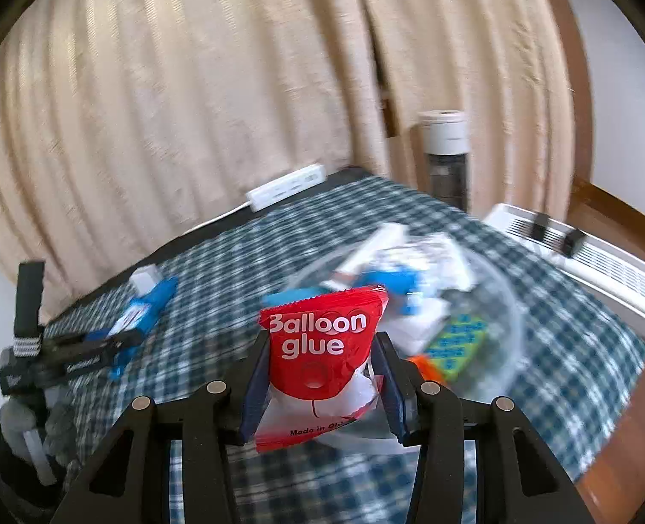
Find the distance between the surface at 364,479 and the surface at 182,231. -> 63.4 cm.
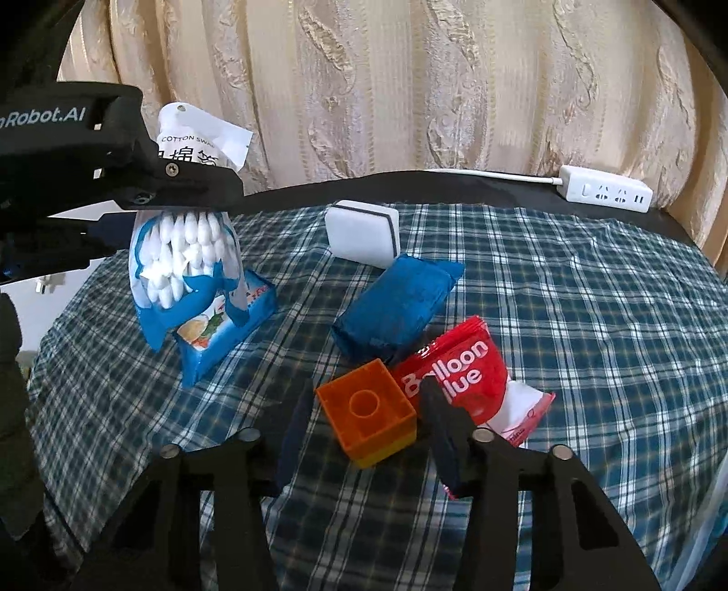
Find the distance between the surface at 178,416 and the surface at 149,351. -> 9.6 cm.
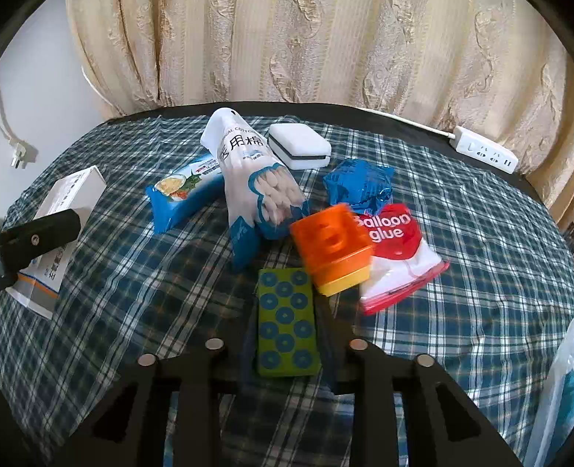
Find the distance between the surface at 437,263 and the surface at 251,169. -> 13.4 cm.
